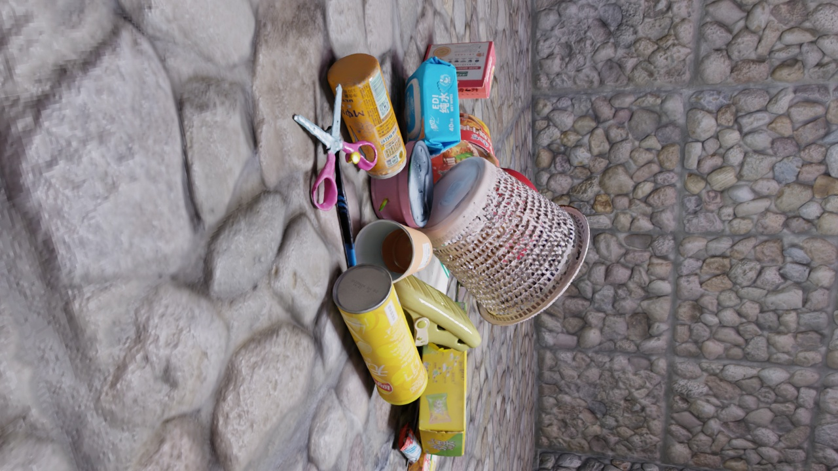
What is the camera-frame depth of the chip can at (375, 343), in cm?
73.9
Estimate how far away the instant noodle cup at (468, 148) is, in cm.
100.6
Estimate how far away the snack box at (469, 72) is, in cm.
99.5
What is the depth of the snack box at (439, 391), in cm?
96.9
